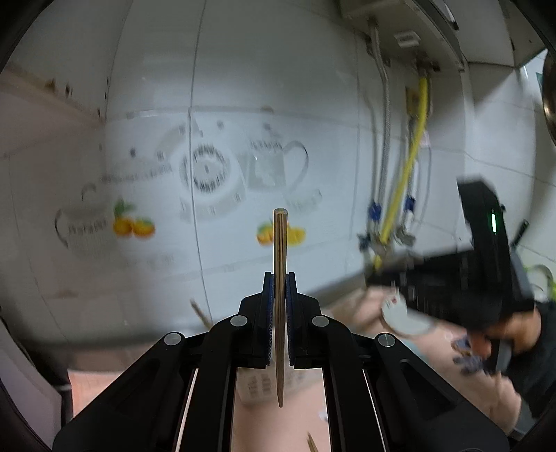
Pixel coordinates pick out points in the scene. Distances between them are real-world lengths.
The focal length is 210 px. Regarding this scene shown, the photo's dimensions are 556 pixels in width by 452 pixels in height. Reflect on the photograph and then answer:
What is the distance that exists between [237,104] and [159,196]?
0.559 ft

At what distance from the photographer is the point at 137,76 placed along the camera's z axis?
18.6cm

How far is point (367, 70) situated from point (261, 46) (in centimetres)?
26.3

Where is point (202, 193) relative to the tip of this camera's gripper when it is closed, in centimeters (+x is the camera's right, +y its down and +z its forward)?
(-11.0, -8.0, 15.8)

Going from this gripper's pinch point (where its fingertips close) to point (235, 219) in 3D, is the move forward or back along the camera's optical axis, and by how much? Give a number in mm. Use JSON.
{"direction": "forward", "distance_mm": 196}

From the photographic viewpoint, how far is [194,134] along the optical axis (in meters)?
0.257

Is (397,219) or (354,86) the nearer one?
(354,86)

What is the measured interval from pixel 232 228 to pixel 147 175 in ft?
0.500

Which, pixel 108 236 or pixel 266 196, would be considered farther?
pixel 266 196

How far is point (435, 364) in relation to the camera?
12.37 inches

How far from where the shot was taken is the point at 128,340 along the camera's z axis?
0.890ft

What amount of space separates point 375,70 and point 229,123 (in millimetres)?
393

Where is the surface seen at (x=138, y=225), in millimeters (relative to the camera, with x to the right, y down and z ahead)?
(-198, 1, 252)

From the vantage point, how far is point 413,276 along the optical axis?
17.3 centimetres

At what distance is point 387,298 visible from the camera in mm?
538

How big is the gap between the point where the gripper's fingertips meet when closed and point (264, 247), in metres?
0.239

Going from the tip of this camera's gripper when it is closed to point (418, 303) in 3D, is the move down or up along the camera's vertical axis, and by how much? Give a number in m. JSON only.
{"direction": "down", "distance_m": 0.028}

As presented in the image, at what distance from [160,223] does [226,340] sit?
25.8cm

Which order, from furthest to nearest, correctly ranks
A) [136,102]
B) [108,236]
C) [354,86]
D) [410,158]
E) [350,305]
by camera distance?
[350,305]
[410,158]
[354,86]
[108,236]
[136,102]

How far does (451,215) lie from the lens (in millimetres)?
494

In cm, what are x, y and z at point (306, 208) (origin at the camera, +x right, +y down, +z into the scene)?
(4.8, -2.9, 38.8)

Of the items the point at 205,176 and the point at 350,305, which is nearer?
the point at 205,176

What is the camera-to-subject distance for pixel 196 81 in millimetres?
231

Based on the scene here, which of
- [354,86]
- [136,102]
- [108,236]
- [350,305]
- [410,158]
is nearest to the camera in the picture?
[136,102]

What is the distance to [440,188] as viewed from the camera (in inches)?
19.91

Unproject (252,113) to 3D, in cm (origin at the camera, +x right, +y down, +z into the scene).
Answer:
(-4.2, -16.6, 28.6)

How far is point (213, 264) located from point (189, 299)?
0.256ft
